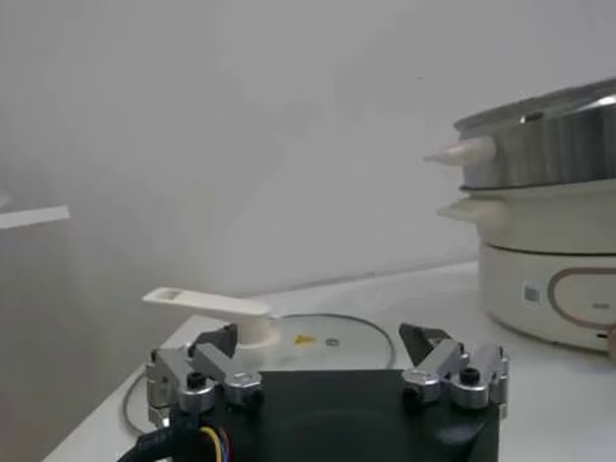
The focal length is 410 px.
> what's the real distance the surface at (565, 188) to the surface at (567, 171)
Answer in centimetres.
1.5 centimeters.
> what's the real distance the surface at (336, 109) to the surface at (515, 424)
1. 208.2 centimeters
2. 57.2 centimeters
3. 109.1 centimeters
2.
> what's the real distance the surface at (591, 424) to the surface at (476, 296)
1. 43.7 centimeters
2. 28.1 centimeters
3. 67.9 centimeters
2.
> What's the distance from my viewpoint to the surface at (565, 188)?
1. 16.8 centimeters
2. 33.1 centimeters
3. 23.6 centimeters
2.
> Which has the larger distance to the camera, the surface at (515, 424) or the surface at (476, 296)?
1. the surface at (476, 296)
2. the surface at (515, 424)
1.
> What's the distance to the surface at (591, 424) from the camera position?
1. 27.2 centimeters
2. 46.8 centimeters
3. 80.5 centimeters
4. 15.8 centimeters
1.
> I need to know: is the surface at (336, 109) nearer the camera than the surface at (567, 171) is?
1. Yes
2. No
2.
